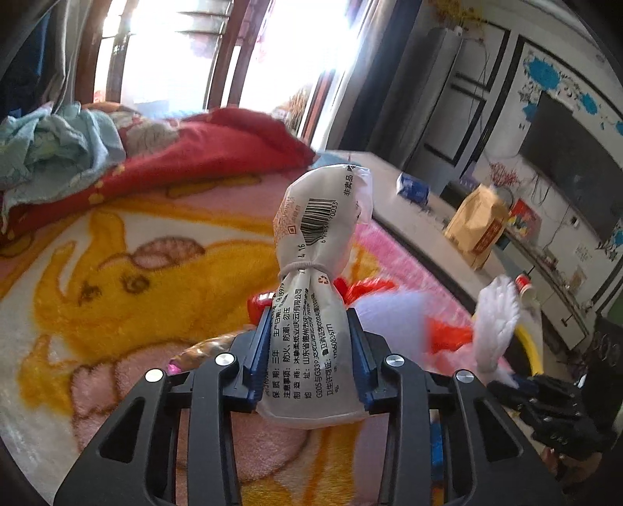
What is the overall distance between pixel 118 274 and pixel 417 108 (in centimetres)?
231.1

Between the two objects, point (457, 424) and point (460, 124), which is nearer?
point (457, 424)

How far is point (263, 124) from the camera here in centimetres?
41.3

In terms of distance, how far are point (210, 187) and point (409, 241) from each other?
583mm

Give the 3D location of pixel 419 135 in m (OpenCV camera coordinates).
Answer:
(0.980, -1.064, 1.824)

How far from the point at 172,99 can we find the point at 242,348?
156.6 centimetres

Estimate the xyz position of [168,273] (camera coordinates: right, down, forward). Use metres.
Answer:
(-0.140, 0.019, 0.204)

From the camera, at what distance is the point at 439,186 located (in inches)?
83.46

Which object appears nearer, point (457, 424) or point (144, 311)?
point (457, 424)

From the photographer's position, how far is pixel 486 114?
1514mm

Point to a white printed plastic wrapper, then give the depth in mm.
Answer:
[311,272], 123 mm

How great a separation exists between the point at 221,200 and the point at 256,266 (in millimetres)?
131

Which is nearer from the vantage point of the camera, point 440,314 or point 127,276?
point 127,276

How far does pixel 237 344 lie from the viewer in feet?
0.29

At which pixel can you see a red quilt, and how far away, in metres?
(214, 155), 0.340 metres

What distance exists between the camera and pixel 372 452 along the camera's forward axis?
13.5 cm

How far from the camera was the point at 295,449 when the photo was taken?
0.13m

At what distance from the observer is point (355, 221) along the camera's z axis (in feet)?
0.49

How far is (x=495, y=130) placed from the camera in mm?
1510
